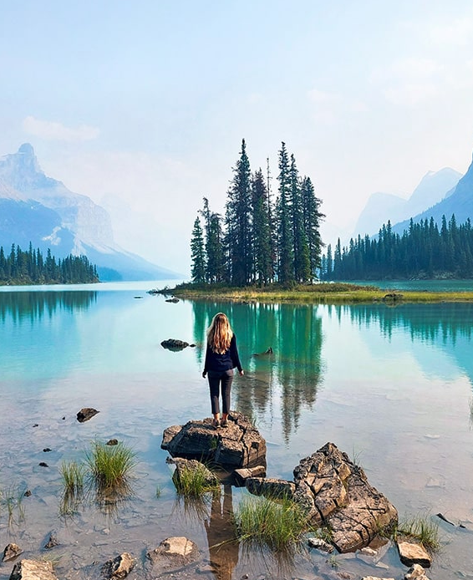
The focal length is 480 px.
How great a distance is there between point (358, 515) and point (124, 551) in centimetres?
395

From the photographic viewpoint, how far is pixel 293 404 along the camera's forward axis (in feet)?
55.7

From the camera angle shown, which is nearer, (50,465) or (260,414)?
(50,465)

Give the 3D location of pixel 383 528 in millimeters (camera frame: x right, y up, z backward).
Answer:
(2466, -4019, -8055)

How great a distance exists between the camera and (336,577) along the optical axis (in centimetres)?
674

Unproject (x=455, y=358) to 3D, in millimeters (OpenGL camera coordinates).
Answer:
(11935, -3741, -26254)

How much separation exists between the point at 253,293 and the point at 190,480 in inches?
2728

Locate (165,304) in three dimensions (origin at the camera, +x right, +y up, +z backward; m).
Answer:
(-11.70, -2.45, -78.03)

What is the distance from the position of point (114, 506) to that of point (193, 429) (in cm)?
324

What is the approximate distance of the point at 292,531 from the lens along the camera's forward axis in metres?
7.81

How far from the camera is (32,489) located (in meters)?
9.71

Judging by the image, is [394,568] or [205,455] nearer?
[394,568]

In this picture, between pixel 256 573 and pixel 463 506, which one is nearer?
pixel 256 573

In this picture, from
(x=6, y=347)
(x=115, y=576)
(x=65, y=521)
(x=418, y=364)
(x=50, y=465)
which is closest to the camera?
(x=115, y=576)

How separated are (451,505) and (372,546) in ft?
7.92

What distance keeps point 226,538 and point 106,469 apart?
3.49 meters

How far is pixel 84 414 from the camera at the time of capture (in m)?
15.2

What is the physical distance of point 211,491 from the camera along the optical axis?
31.5 feet

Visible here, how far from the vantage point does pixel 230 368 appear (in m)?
12.8

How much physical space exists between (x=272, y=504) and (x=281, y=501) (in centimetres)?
59

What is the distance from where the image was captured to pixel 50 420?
15.0 m

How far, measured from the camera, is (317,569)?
6.94 meters

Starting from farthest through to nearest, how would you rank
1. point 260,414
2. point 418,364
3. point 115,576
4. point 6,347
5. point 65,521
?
point 6,347 → point 418,364 → point 260,414 → point 65,521 → point 115,576
